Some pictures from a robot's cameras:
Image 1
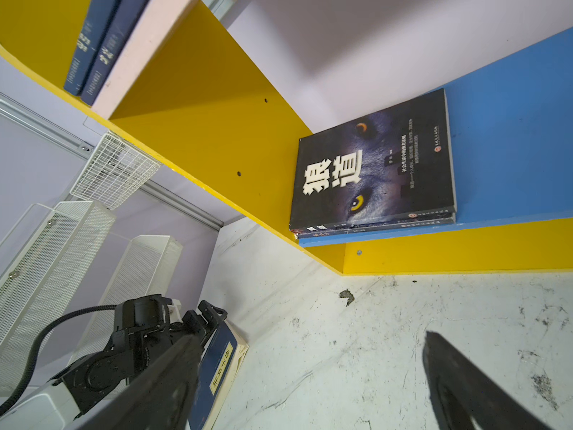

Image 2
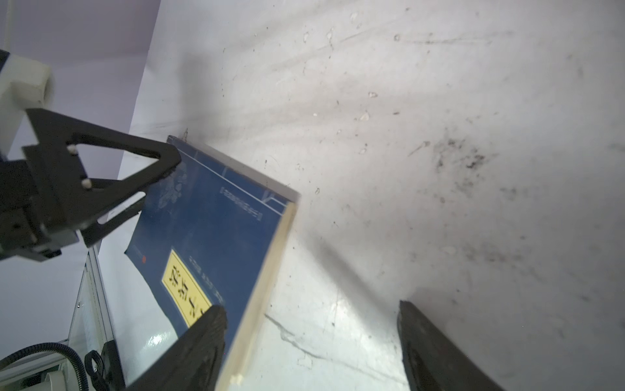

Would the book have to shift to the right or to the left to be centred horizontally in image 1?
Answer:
right
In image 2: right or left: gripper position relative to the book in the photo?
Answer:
right
